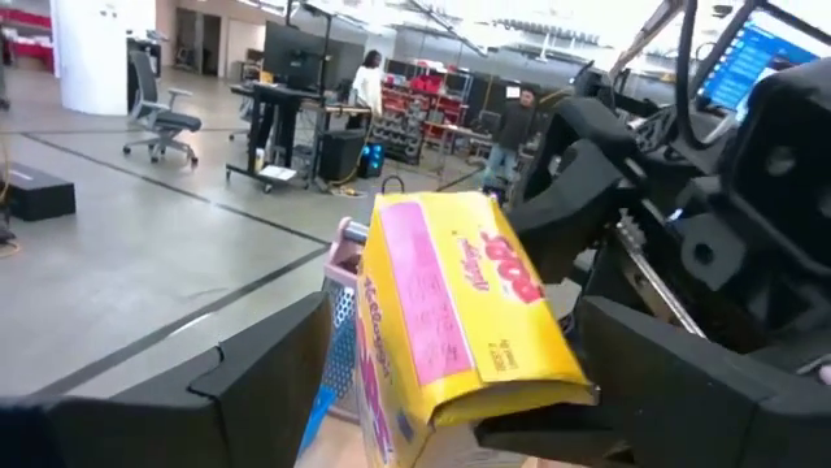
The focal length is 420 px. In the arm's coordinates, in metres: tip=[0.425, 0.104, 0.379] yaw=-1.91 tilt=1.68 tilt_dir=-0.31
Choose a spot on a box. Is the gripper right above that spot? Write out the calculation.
Box: at (465, 358)
Where the gripper would land: (458, 311)
Gap right in the picture: about 0.000 m
Gap up in the picture: about -0.023 m
Picture right, in the arm's axes = (cos(yaw), sin(yaw)) = (cos(-1.91), sin(-1.91)) = (-0.333, -0.943)
Picture up, in the arm's axes = (-sin(yaw), cos(yaw)) = (0.943, -0.333)
Move = gap right * picture right + gap up * picture up = 0.000 * (-0.333, -0.943) + (-0.023) * (0.943, -0.333) = (-0.022, 0.008) m
Goal = tip + move = (0.425, 0.104) + (-0.022, 0.008) = (0.403, 0.112) m
Distance to move = sqrt((-0.022)^2 + 0.008^2) = 0.023 m
Lined up (within 0.02 m)? 0.023 >= 0.02, so no
